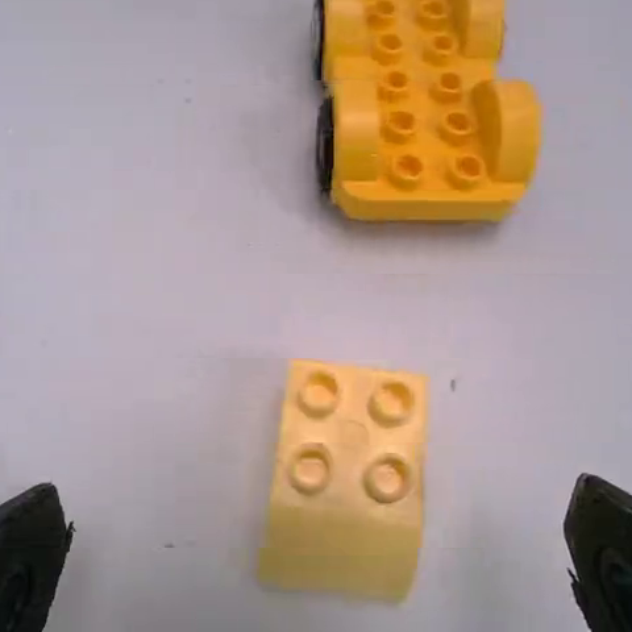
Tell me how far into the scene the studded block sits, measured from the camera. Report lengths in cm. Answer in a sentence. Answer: I'd estimate 11 cm.
